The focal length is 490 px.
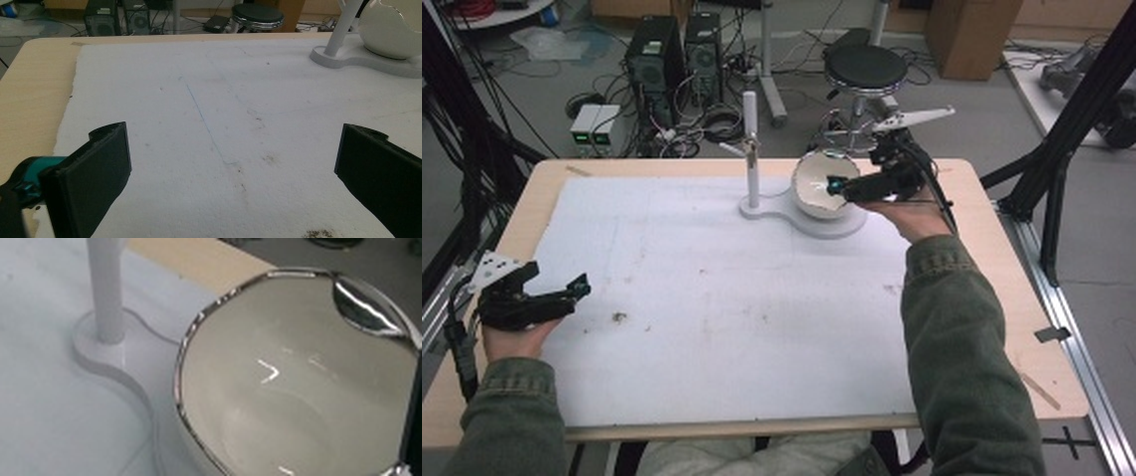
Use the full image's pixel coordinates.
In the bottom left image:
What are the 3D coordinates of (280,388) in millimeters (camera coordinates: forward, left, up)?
(329, -42, -20)

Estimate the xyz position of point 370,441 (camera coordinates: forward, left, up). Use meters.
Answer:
(0.303, -0.088, -0.048)

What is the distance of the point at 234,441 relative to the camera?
0.32m

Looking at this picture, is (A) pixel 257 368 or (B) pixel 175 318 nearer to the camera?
(A) pixel 257 368

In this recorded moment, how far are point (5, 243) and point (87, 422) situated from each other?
0.690ft

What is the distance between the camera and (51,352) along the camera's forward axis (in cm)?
35.9

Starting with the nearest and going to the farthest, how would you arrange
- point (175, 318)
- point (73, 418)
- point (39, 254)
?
point (73, 418), point (175, 318), point (39, 254)

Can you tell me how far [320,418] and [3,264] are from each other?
29.1 cm

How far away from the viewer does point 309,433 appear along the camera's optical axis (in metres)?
0.32

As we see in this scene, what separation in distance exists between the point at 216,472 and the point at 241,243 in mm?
1290

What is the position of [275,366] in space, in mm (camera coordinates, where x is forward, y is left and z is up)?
(322, -39, -6)

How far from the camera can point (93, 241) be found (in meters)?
0.29

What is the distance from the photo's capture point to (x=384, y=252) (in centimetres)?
151.6

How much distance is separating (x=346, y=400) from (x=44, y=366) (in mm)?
206

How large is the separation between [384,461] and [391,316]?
7.9 cm

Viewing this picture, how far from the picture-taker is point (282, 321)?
306mm

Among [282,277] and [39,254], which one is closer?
[282,277]

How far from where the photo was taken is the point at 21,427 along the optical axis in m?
0.32

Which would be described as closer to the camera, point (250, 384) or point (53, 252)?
point (250, 384)

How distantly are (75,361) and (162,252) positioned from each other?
14.8 cm

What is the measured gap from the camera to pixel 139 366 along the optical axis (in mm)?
344

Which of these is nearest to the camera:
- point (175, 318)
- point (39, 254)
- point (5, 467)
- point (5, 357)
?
point (5, 467)

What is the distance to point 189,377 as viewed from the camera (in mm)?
282
